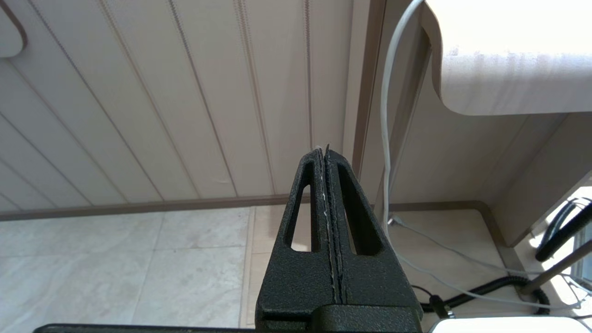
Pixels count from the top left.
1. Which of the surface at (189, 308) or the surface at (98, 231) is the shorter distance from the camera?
surface at (189, 308)
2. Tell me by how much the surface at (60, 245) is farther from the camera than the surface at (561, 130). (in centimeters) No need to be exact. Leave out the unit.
30
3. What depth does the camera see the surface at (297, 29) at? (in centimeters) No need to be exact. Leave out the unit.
64
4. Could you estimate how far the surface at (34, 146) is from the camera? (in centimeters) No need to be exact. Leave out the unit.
87
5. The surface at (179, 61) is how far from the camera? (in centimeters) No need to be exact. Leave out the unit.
69
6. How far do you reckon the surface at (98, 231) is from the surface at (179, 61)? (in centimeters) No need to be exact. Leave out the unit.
75
